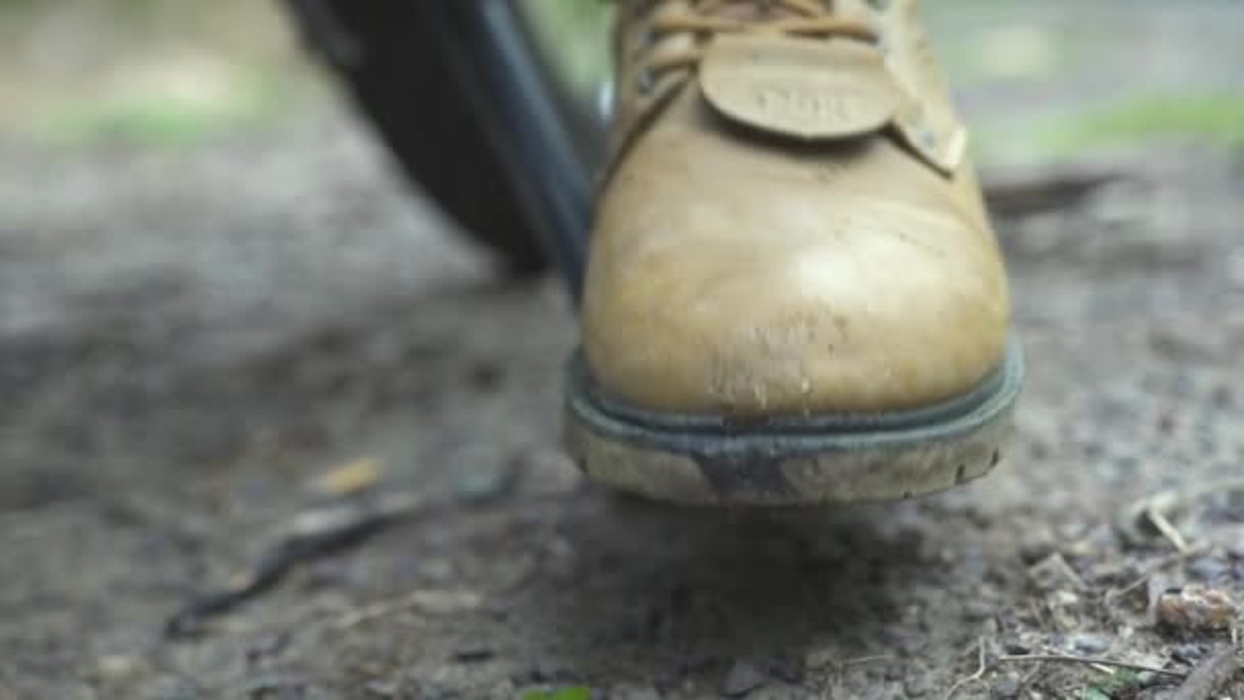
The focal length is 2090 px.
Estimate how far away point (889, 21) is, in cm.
57.9
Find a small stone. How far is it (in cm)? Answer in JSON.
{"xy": [1195, 608], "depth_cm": 50.9}
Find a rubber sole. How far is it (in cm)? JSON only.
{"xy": [790, 449], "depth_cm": 49.2}
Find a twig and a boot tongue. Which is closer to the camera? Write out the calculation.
Twig: pixel (295, 553), depth ≈ 66.1 cm
Boot tongue: pixel (801, 84), depth ≈ 55.1 cm
Compare the depths: 55.1 < 66.1
Closer to the camera: boot tongue
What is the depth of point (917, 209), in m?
0.54
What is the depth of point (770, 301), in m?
0.51
